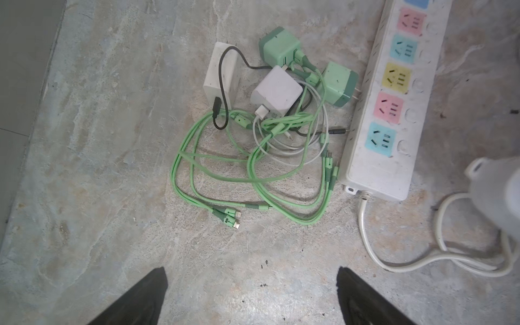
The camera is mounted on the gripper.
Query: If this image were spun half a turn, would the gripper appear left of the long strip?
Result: no
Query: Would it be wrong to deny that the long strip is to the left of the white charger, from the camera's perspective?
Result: no
